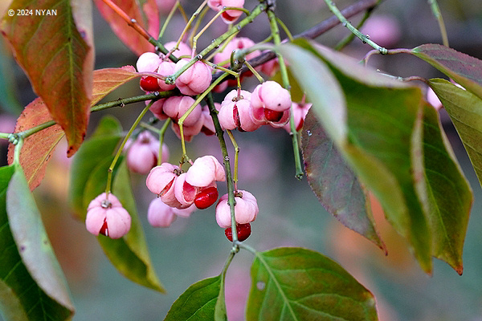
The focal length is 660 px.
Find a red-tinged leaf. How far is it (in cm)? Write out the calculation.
Location: (335, 180)
Edge pixels: (304, 119), (385, 249)
Size in pixels = √((385 - 304)² + (249 - 119)²) = 153 px
Real size ≈ 3.6 cm
Distance = focal length · real size / size in pixels = 660 · 3.6 / 153 = 15.5 cm
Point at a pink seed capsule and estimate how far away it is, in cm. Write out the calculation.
Location: (107, 217)
Edge pixels: (89, 204), (127, 232)
Size in pixels = √((127 - 89)² + (232 - 204)²) = 47 px
Real size ≈ 1.3 cm
Distance = focal length · real size / size in pixels = 660 · 1.3 / 47 = 18.3 cm
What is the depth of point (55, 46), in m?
0.146
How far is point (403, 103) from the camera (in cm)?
12.1
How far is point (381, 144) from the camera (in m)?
0.121
